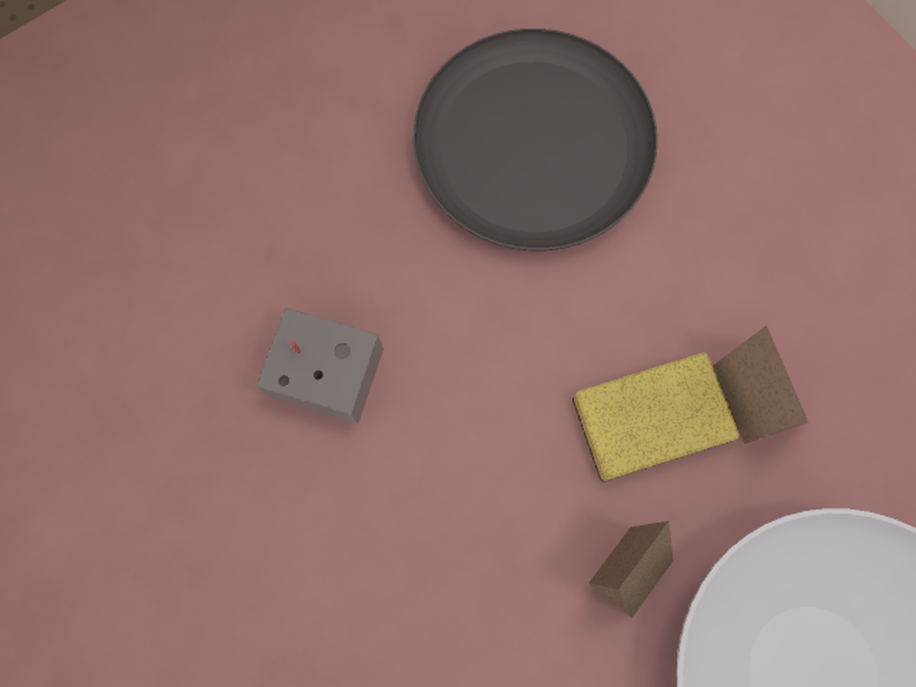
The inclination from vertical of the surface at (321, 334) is 90 degrees.
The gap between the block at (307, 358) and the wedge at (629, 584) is 8 inches.
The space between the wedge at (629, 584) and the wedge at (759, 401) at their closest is 4 inches.
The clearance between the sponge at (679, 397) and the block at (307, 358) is 6 inches.
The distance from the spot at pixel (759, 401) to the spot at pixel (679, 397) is 2 inches.
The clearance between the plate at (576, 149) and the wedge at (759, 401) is 5 inches.
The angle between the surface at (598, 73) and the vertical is 66 degrees.
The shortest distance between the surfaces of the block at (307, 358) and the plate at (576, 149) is 4 inches.
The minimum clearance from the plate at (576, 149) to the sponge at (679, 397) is 4 inches.
